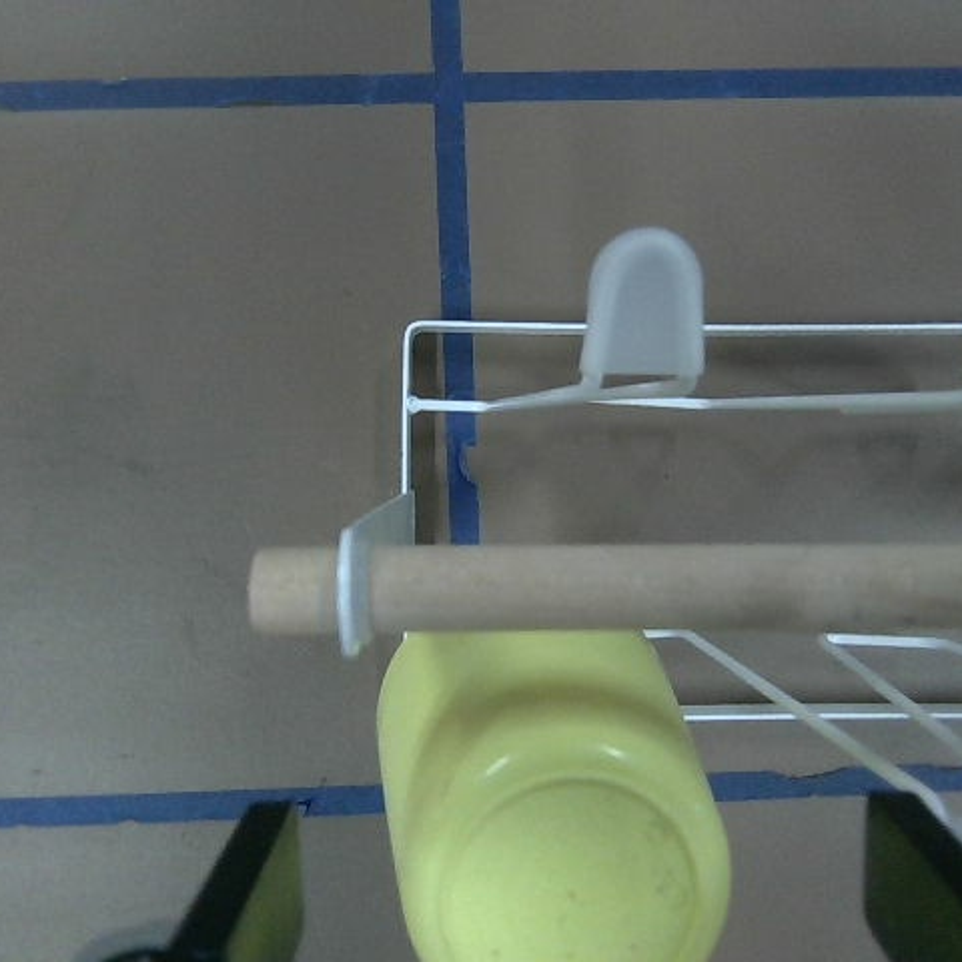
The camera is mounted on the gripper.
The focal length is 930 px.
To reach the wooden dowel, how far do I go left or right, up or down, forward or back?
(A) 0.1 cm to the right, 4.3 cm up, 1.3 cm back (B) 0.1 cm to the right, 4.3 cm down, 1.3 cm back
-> (A) 0.1 cm to the right, 4.3 cm up, 1.3 cm back
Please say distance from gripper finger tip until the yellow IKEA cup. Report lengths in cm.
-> 0.6 cm.
